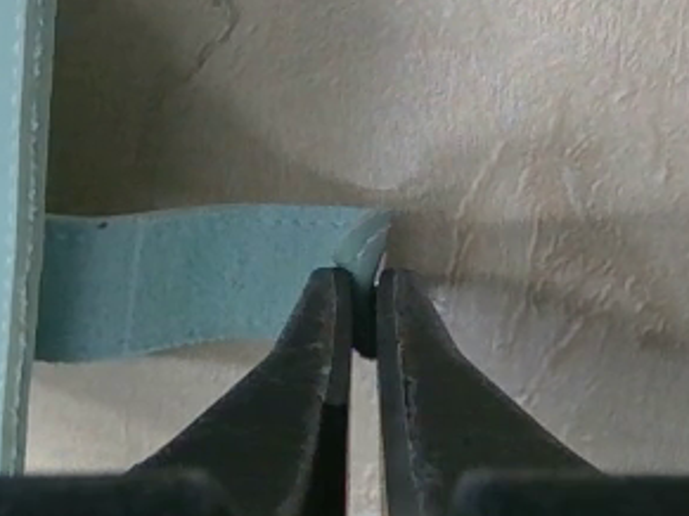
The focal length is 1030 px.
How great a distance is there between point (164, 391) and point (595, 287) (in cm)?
8.4

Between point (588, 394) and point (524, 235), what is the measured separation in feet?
0.086

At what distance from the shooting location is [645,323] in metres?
0.148

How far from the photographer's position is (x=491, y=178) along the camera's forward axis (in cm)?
15.0

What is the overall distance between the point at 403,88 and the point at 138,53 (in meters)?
0.047

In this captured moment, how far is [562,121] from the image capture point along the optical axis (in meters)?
0.143

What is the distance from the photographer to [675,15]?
0.131 meters

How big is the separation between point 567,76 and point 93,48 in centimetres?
8.0

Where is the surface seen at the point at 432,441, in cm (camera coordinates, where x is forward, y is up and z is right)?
(8.5, -1.5, 0.7)

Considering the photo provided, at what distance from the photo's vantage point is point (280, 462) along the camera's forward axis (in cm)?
8.2

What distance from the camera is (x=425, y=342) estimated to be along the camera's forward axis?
0.367ft

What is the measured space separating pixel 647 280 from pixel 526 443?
6.7 centimetres

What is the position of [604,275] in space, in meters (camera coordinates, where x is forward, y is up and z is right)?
(0.148, -0.002, 0.038)

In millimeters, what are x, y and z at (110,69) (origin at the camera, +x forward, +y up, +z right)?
(172, 32, -39)

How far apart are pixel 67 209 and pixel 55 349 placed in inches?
1.12

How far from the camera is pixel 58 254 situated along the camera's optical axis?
164 millimetres

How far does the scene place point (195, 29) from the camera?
16.2 cm

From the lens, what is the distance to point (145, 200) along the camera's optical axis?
17.8cm
